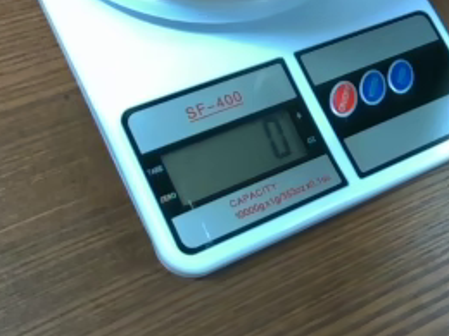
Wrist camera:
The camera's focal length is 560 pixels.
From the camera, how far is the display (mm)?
201
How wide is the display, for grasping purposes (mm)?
19
